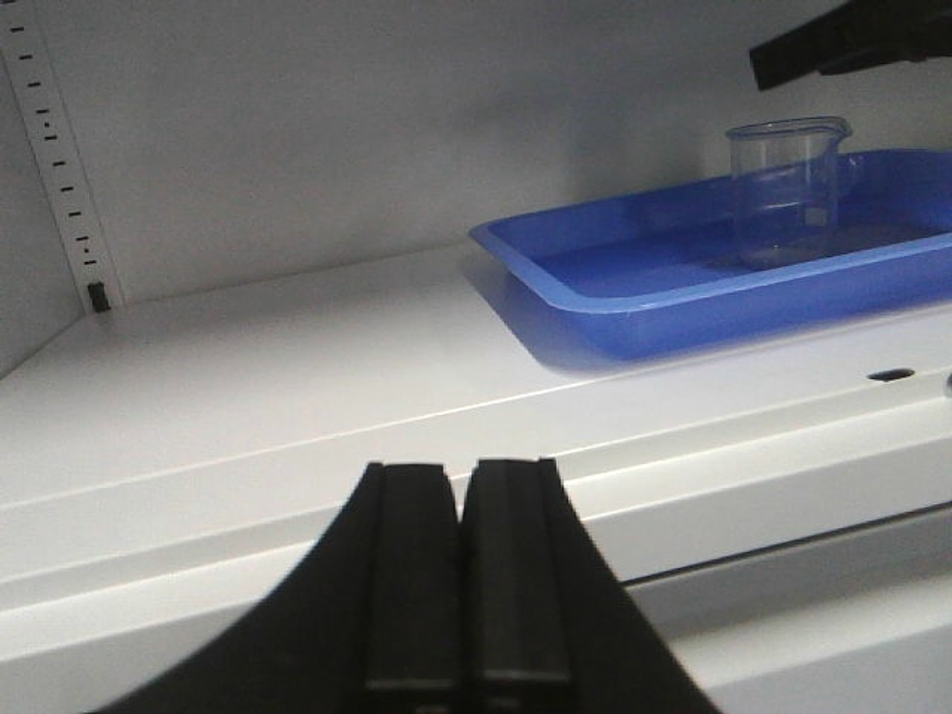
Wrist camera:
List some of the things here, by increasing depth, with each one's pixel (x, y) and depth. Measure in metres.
1. clear glass beaker: [784, 173], 0.406 m
2. blue plastic tray: [646, 272], 0.442 m

